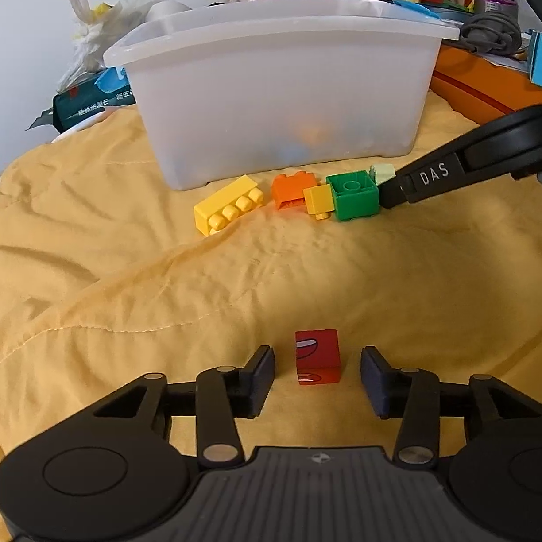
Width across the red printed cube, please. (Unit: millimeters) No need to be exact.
roughly 20 millimetres
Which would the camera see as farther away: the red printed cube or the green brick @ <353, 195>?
It would be the green brick.
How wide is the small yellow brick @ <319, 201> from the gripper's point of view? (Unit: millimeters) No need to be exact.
Roughly 20 millimetres.
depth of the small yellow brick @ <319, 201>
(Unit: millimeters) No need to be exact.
That's 221 millimetres.
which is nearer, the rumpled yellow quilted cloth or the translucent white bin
It looks like the rumpled yellow quilted cloth is nearer.
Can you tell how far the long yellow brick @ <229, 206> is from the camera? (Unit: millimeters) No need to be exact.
About 214 millimetres from the camera.
